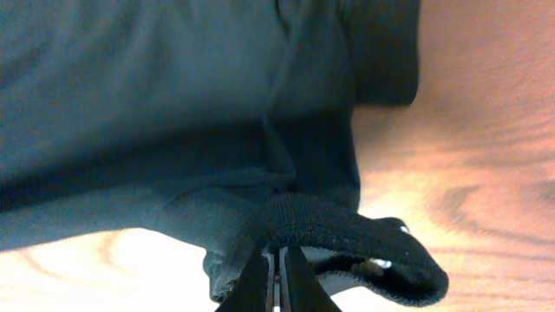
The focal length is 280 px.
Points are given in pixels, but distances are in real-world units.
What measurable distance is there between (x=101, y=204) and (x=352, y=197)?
238 mm

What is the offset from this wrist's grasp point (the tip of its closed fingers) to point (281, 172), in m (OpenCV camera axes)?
(0.006, -0.019, 0.152)

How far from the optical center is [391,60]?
23.8 cm

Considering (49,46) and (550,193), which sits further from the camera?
(49,46)

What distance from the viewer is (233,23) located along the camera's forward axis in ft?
0.831

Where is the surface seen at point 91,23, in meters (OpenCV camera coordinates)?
(-0.173, -0.124, 0.263)

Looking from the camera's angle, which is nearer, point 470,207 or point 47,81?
point 470,207

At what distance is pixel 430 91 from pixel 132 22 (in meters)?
0.274

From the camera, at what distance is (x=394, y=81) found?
238mm

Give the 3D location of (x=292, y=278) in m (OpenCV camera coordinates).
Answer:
(0.004, 0.030, 0.067)

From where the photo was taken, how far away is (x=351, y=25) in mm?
239

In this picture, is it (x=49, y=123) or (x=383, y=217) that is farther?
(x=49, y=123)

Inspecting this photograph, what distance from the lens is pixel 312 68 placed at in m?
0.243

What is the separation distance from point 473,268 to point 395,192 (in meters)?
0.089

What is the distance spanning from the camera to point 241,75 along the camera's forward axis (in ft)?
0.841

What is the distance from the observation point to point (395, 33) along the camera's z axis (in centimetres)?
23.6

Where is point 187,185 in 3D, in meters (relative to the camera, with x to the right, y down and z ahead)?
(-0.081, 0.029, 0.262)

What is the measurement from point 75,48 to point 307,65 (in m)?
0.224

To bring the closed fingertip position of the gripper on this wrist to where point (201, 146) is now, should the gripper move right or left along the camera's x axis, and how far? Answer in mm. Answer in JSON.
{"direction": "left", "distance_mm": 68}

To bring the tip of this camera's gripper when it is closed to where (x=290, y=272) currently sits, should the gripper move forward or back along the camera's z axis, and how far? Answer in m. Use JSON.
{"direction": "back", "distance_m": 0.025}

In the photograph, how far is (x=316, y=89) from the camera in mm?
243

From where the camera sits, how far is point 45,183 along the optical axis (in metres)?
0.273

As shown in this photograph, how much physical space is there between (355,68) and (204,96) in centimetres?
13.9

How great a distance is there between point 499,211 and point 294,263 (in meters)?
0.237

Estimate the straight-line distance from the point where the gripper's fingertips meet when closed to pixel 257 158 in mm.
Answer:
164
